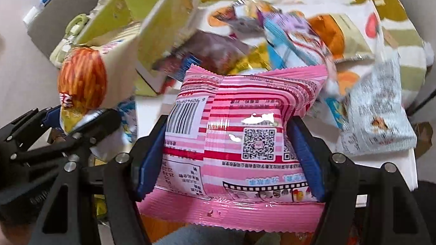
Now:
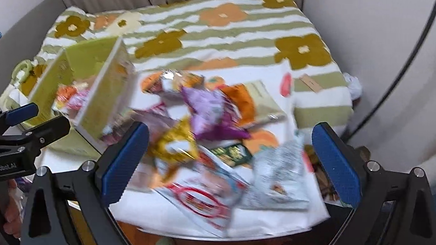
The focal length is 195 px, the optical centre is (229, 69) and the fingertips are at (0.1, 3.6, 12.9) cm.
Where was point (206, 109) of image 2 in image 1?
[289, 32]
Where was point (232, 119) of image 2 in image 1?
[318, 50]
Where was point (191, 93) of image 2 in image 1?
[271, 17]
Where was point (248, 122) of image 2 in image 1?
[335, 58]
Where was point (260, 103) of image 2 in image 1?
[349, 36]
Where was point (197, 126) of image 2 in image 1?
[278, 52]
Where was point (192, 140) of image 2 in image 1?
[271, 69]
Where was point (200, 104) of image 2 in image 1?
[282, 28]
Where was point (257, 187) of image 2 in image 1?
[355, 123]
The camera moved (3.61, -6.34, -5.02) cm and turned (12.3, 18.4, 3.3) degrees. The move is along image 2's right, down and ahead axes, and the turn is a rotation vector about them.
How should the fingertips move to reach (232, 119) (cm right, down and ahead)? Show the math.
Same point in image 1: (318, 50)
Lens distortion: too large to triangulate
Depth by eye ≈ 36.5 cm
Right of the camera ≈ 0.6 cm
Down from the camera ≈ 9.6 cm
Offset = (right, down, depth) - fingertips = (0.6, 9.6, 36.5) - (0.1, 3.6, 12.9) = (0.5, 6.0, 23.6) cm
Would closing now pinch that exact spot? no
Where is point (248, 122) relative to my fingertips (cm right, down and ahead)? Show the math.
Same point in image 1: (335, 58)
Lens distortion: too large to triangulate
Depth by eye ≈ 36.3 cm
Right of the camera ≈ 3.7 cm
Down from the camera ≈ 10.1 cm
Offset = (right, down, depth) - fingertips = (3.7, 10.1, 36.3) - (0.1, 3.6, 12.9) = (3.6, 6.5, 23.4) cm
Would closing now pinch that exact spot? no
